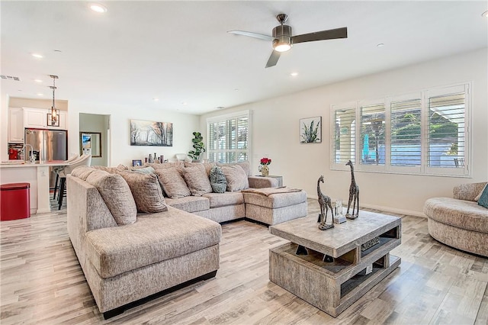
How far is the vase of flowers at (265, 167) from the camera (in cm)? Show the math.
Endpoints: (267, 157), (262, 176)
True span ≈ 38.6 cm
Span in the image = √((267 − 262)² + (176 − 157)²) = 20 px
Focal length ≈ 240 px
Distance = focal length × true span ÷ span in the image = 240 × 38.6 ÷ 20 = 463.2 cm
